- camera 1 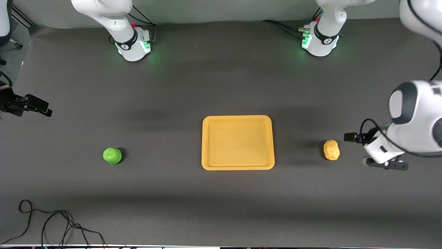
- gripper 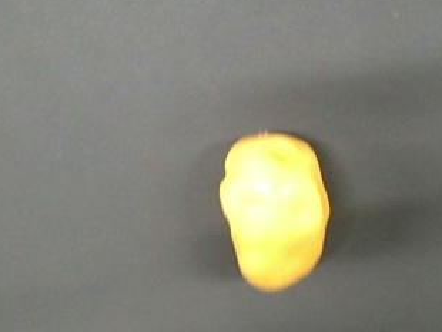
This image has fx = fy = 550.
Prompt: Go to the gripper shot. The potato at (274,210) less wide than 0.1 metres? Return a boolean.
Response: true

